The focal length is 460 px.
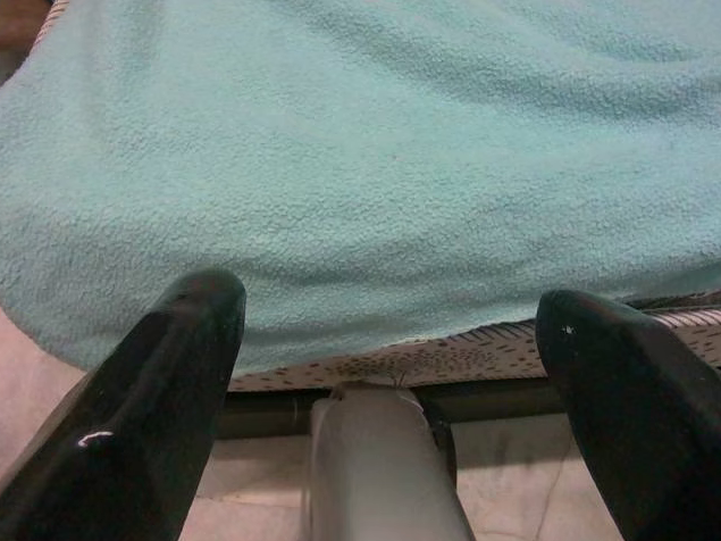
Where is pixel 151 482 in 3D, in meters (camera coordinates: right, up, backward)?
(-0.028, -0.029, -0.063)

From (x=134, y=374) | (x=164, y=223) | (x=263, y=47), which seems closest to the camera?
(x=134, y=374)

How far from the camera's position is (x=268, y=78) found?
20.0 centimetres

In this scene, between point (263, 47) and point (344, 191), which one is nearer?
point (344, 191)

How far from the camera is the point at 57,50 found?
20.2 centimetres

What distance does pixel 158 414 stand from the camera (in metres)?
0.062

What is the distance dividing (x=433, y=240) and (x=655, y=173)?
10.1cm

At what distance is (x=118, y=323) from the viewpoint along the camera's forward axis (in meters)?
0.175

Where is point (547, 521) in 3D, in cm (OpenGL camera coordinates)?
(22.0, -29.4, -53.7)

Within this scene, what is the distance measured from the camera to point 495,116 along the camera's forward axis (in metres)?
0.195

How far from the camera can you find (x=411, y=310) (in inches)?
7.25

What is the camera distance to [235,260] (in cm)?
16.7

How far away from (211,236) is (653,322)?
13.9cm

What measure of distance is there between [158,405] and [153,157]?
0.143 metres

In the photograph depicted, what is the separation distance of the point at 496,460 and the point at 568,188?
46.7cm

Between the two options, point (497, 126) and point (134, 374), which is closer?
point (134, 374)

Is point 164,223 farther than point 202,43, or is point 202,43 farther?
point 202,43

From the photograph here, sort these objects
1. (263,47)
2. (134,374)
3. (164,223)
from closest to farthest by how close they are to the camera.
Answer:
(134,374) < (164,223) < (263,47)

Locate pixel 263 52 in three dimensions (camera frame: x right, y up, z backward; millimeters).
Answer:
(-43, 98, -207)

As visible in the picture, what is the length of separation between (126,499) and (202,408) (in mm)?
19

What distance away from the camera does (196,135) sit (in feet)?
0.606

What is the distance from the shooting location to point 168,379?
6.4cm

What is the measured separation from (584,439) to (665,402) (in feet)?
0.082
